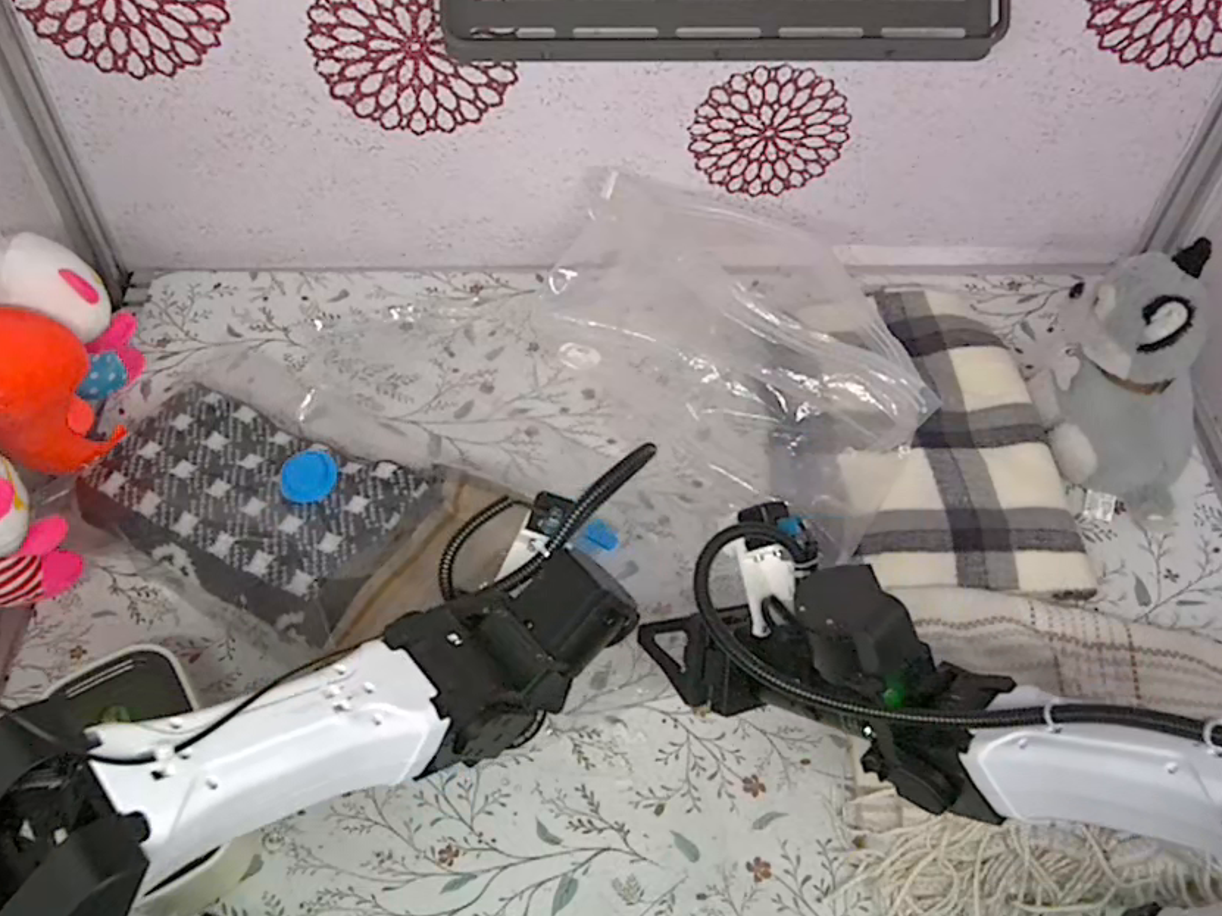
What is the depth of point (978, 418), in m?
1.065
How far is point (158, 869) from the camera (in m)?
0.461
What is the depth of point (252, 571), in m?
0.933
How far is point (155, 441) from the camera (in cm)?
100.7
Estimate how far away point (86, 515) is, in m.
0.982
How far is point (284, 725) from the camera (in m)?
0.520
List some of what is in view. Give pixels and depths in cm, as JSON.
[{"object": "grey plush husky toy", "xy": [1103, 413], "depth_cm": 98.7}]
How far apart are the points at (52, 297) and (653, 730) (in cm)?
63.9
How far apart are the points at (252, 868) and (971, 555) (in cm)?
64.8
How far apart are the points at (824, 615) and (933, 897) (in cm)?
29.0
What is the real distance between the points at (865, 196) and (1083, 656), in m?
0.543
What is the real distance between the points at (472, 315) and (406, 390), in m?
0.111
